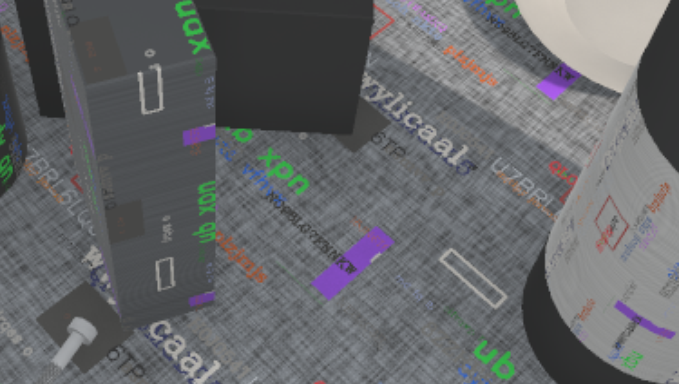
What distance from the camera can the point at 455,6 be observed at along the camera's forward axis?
55.9 centimetres

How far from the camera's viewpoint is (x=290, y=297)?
0.46 meters

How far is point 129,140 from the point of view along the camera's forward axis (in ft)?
1.09

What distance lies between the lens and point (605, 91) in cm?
53.9
